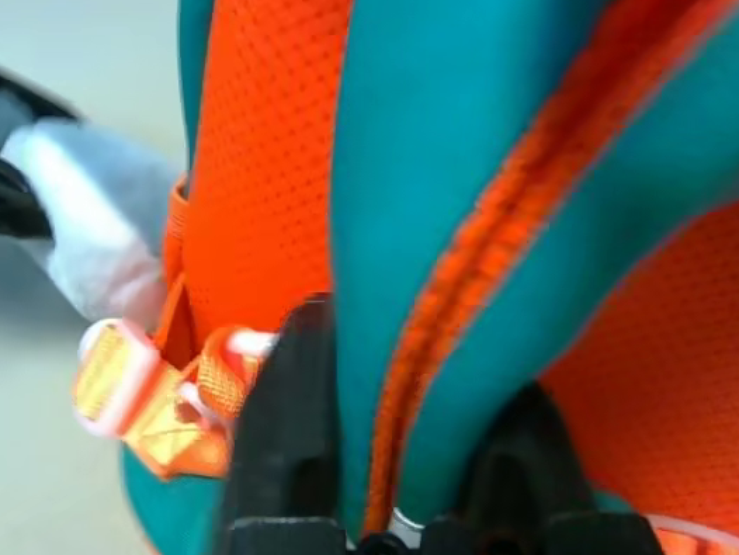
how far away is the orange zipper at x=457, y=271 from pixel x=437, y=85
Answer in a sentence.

My estimate is 22 mm.

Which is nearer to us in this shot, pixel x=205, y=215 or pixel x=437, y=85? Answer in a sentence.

The closer one is pixel x=437, y=85.

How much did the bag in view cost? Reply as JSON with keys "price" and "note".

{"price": null, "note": "can't tell from the photo"}

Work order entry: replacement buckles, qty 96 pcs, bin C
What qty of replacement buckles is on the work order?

96 pcs

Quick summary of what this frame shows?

A close-up of black gripper fingers at a teal and orange bag, with a pale, blurry item off to the left.

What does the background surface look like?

Plain, pale and blurry

